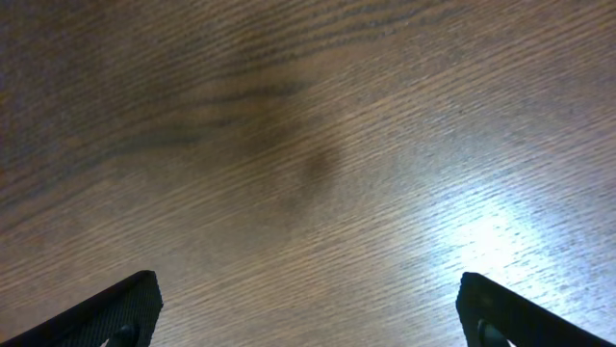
Q1. What is the distance between the camera and the point at (403,72)? No need to be exact. Tell me briefly.
A1. Depth: 14 centimetres.

Q2. The point at (403,72) to the point at (271,46), how far? No need to be exact. Tell me briefly.
A2. 6 centimetres

Q3. The point at (289,308) is how far from the camera? No need to be exact. Tell me briefly.
A3. Around 16 centimetres.

Q4. In three-dimensional space, how far apart are the point at (170,138) and the point at (471,119)? No need to be exact. Tell me briefly.
A4. It's about 14 centimetres.

Q5. Which one is more distant from the lens: the point at (271,46) or the point at (272,299)? Tell me briefly.
A5. The point at (272,299) is further.

Q6. Quick one: depth of the point at (399,279)? No need to be exact. Tell me briefly.
A6. 16 centimetres.

Q7. Would you say the point at (170,138) lies more than 34 centimetres from where the camera is? True or false?
A7. false

Q8. How far away from the viewer does the point at (471,119) sit? No need to be exact. Tell me briefly.
A8. Approximately 14 centimetres.

